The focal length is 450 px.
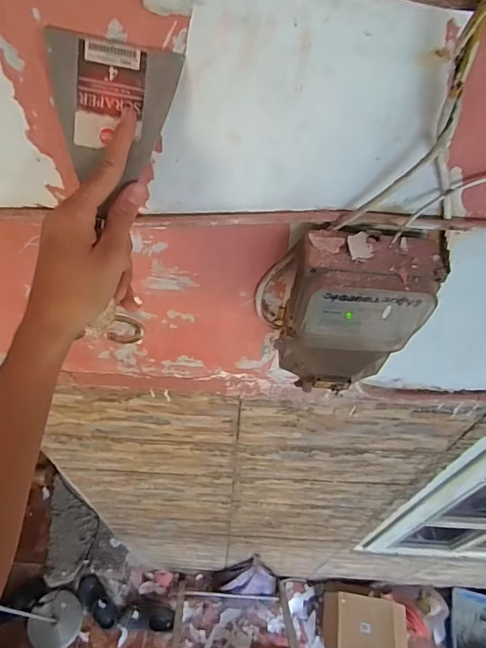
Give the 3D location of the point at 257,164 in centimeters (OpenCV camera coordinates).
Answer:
(1.3, -14.0, 39.2)

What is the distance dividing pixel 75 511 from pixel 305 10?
2.440 m

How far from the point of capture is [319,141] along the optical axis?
1.220ft

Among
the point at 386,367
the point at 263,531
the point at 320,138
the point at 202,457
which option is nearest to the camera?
the point at 320,138

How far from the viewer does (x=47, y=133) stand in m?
0.377

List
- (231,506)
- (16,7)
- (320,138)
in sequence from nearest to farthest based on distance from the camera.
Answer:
(16,7) → (320,138) → (231,506)

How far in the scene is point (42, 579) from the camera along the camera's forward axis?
85.86 inches

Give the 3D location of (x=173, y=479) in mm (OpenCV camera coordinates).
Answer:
(-159, 356, 1024)

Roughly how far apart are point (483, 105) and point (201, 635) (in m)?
2.345

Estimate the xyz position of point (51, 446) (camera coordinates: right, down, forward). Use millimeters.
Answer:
(-391, 251, 911)

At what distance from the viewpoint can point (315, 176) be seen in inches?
15.66

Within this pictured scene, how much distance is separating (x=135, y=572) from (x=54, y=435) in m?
1.602

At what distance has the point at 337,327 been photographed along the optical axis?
1.546 feet

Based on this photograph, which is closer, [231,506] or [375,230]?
[375,230]

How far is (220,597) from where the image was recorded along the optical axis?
2094mm

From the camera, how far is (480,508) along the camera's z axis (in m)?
2.177

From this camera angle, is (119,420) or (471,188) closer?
(471,188)

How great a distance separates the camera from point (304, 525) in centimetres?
130.6

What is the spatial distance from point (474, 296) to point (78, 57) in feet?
1.535

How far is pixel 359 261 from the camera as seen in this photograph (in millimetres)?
407

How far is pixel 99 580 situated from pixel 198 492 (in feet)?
4.648

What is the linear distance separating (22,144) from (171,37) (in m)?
0.164

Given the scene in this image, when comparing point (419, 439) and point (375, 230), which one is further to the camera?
point (419, 439)
